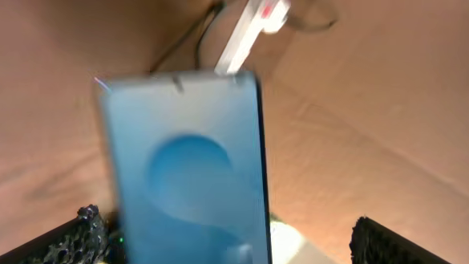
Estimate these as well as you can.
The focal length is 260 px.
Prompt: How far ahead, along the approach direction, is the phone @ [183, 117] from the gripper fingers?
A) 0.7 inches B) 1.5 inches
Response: B)

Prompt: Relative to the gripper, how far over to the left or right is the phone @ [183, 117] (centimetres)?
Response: left by 2.0 centimetres

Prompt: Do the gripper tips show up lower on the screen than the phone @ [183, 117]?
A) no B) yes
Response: B)

